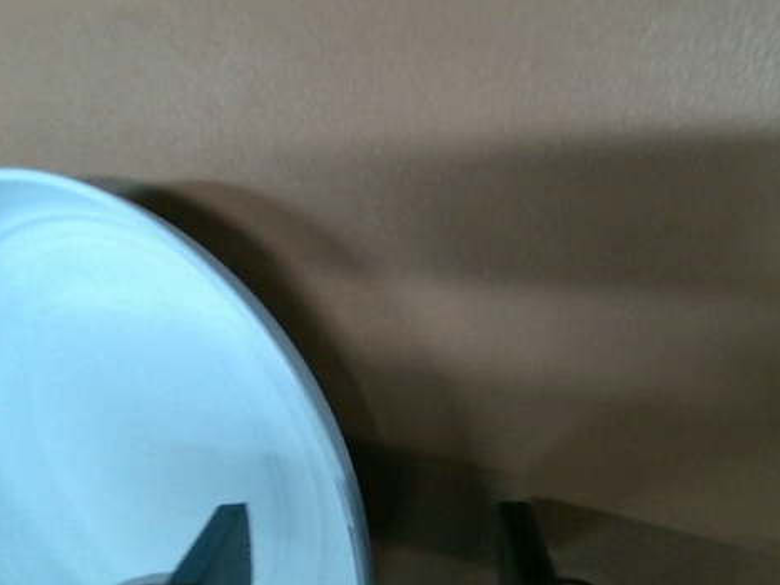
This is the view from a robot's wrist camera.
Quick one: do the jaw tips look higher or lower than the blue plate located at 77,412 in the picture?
The jaw tips are lower in the picture.
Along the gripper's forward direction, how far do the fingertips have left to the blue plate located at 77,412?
Approx. 2.1 in.
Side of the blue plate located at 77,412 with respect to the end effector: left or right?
I'm going with left.
